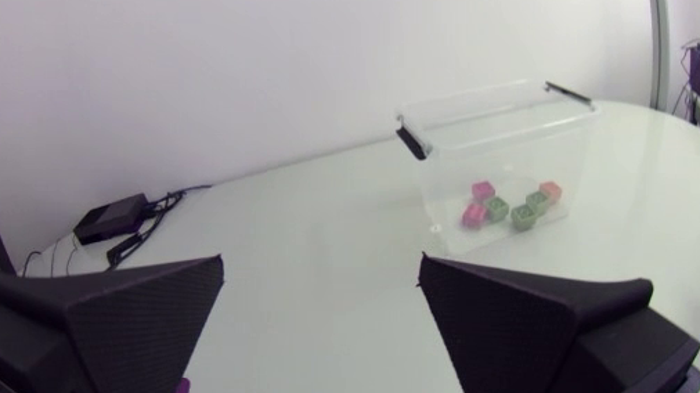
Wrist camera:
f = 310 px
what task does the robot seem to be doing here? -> It looks like a pick-and-place job with small colored blocks and a clear bin, though the gripper isn't holding anything visible.
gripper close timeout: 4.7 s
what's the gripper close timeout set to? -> The gripper close timeout is 4.7 s.
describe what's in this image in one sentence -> A dark two-fingered gripper is over a white table with a clear plastic bin holding small pink, green and orange blocks, and a black box with cables by the wall.
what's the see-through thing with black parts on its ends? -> a clear plastic storage bin
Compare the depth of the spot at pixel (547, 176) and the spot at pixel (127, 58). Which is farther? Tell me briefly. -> The spot at pixel (127, 58), by depth.
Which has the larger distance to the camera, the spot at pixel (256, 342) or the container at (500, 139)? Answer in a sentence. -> The spot at pixel (256, 342) lies farther out.
